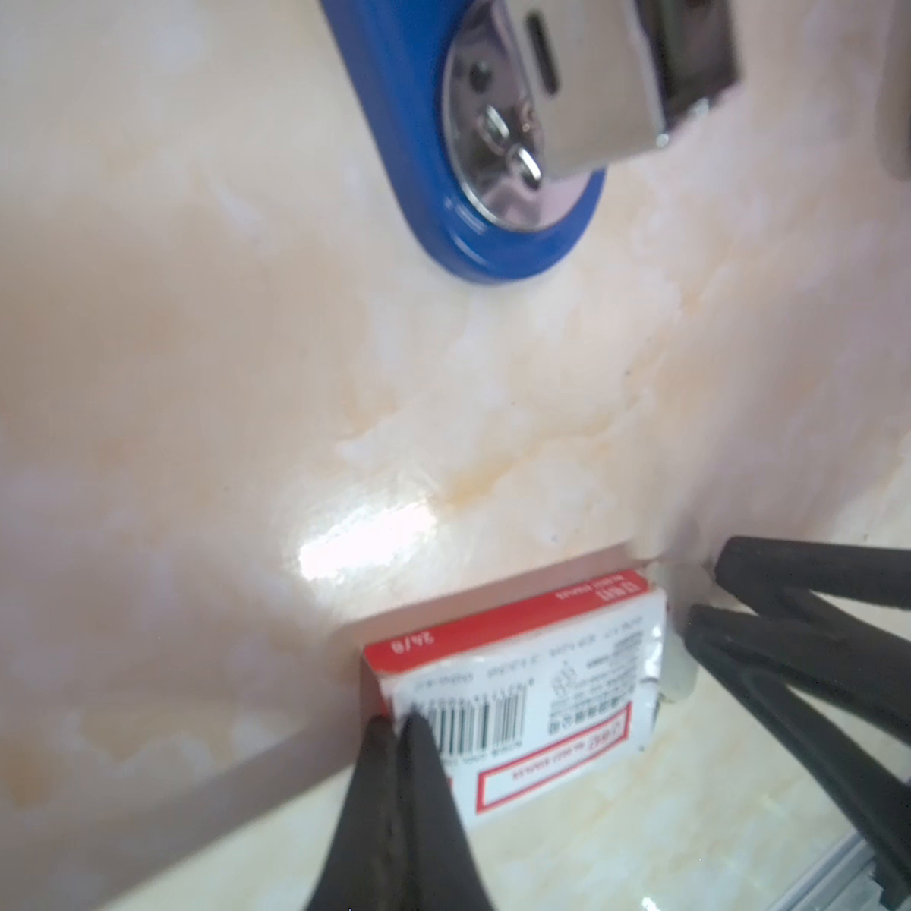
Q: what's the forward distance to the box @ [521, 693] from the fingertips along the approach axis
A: 0.7 cm
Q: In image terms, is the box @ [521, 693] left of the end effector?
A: no
